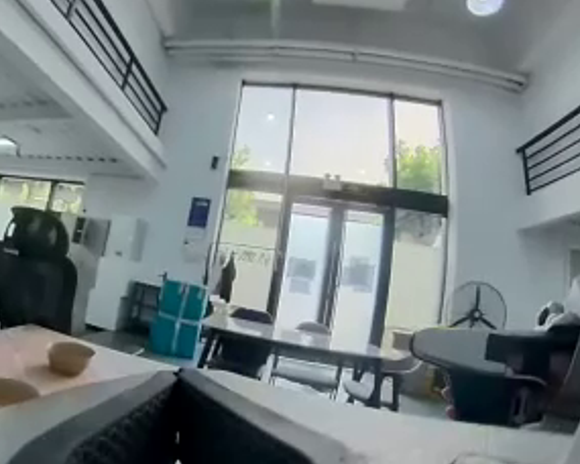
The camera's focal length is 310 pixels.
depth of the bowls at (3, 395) 0.31 m.
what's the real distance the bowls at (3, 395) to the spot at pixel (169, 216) Somewhere around 4.25 m.
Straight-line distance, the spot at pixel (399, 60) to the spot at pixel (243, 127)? Looks like 2.77 m.
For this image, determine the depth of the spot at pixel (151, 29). Its depth is about 3.92 m.
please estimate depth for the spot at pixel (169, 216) That's 4.32 m.
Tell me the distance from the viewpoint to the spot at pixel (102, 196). Close to 4.21 m.
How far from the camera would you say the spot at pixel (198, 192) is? Close to 4.46 m.
